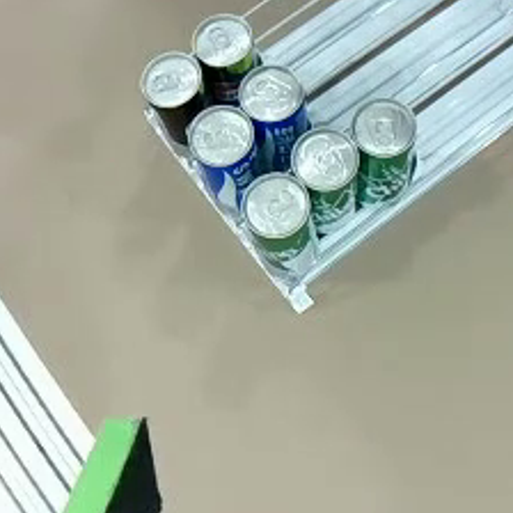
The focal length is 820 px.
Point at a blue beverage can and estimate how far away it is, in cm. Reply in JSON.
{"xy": [221, 136], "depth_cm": 63.3}
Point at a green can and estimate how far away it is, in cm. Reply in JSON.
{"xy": [278, 204], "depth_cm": 61.7}
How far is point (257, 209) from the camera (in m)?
0.616
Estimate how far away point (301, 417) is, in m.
0.706
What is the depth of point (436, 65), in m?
0.804
